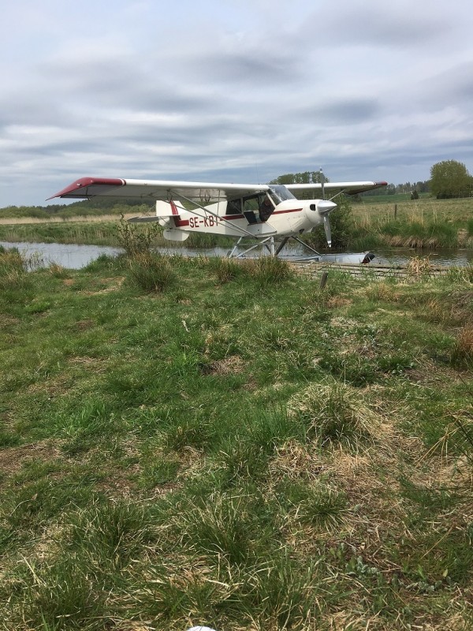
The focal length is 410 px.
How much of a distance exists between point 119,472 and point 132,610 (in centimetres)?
125

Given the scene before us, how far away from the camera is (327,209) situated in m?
11.9

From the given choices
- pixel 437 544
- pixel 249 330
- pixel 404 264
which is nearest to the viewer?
pixel 437 544

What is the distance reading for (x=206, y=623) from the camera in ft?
4.94

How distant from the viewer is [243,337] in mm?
5090

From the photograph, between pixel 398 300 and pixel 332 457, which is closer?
pixel 332 457

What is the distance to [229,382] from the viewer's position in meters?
4.06

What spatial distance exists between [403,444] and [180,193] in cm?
1177

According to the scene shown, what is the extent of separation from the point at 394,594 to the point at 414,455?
1067mm

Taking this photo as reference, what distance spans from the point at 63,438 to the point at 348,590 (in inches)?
95.2

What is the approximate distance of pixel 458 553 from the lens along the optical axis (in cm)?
173

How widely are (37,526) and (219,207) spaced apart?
1318 cm

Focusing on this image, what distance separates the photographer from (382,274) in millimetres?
8820

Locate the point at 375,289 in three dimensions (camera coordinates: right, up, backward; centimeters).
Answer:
(234, 44, -686)

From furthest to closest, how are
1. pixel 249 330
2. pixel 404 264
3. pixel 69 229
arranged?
1. pixel 69 229
2. pixel 404 264
3. pixel 249 330

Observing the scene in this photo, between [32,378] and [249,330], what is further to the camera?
[249,330]

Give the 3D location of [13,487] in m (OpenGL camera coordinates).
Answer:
(-1.44, -1.11, -2.64)

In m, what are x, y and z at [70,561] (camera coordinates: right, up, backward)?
(-0.75, -1.12, -1.86)

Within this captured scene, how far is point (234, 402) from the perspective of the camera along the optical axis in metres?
3.60

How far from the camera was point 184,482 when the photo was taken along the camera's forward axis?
2543mm

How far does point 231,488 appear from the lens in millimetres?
2357

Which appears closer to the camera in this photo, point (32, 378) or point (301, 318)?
point (32, 378)

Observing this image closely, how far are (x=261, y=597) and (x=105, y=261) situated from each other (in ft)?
37.2
